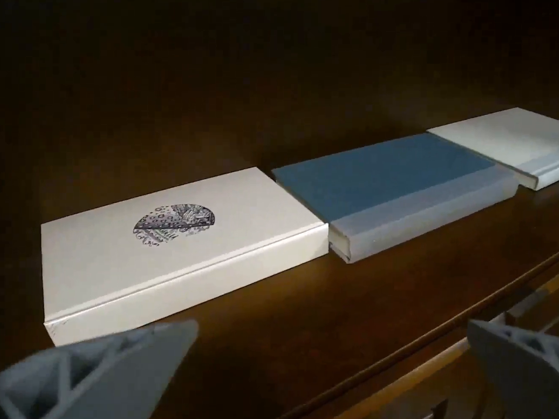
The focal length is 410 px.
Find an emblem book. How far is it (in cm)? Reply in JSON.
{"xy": [177, 244], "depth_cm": 34.6}
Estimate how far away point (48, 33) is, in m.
0.31
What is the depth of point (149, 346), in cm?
9.0
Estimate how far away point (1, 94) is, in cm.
31.3
